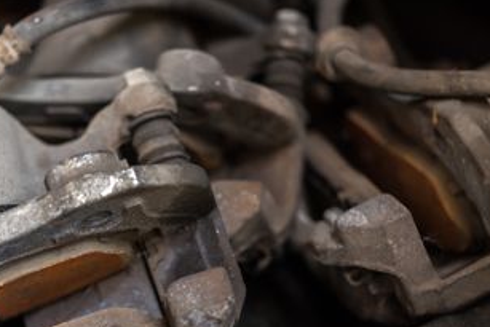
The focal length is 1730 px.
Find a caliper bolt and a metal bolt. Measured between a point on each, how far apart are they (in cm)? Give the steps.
Caliper bolt: at (288, 53), depth ≈ 77.4 cm
Metal bolt: at (157, 139), depth ≈ 69.1 cm
Offset in the image plane ≈ 7.3 cm
Depth offset = 77.4 - 69.1 = 8.3 cm
Distance = √(offset in the image plane² + depth offset²) = √(7.3² + 8.3²) = 11.1 cm
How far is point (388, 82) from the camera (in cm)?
73.0
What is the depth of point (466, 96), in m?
0.713
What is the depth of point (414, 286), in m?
0.695
